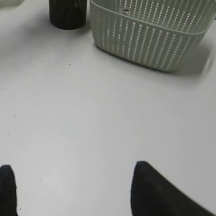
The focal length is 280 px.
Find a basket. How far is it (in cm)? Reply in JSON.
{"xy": [151, 29], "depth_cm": 44.7}
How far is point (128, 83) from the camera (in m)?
0.490
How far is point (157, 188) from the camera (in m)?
0.095
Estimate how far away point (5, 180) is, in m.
0.103
